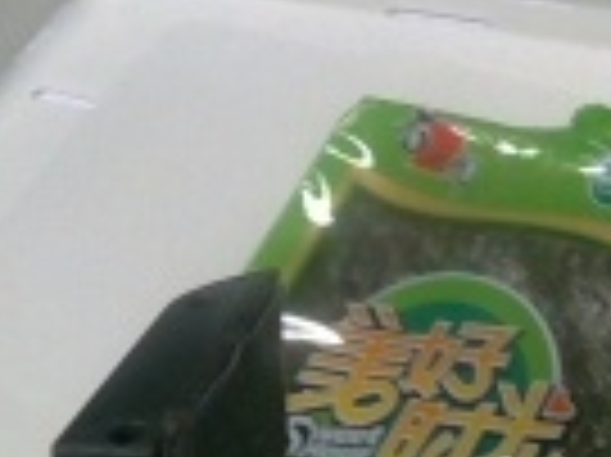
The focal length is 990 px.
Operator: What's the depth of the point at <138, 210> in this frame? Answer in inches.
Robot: Approximately 11.4 in.
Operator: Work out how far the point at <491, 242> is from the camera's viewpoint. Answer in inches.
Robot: Approximately 7.4 in.
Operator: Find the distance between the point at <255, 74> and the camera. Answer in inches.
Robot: Approximately 11.8 in.
